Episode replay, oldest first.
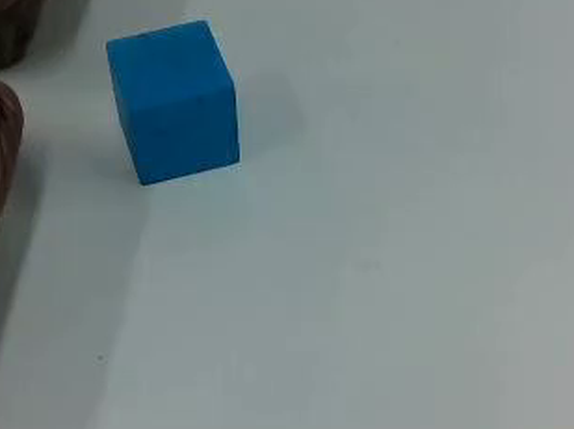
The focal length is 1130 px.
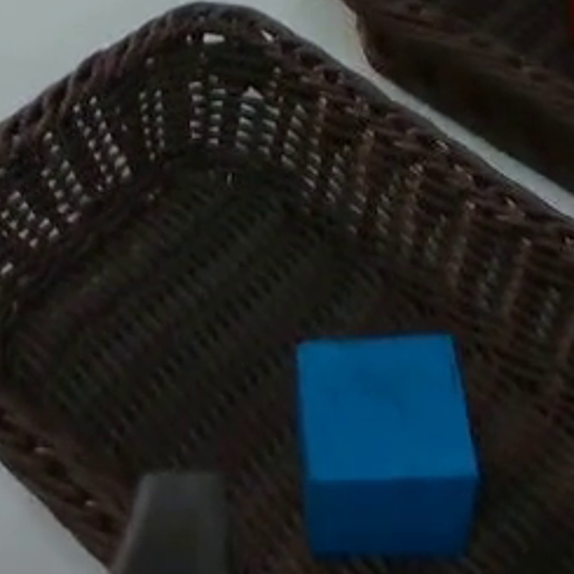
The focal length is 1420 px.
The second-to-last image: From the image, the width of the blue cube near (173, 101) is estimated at 5.2 cm.
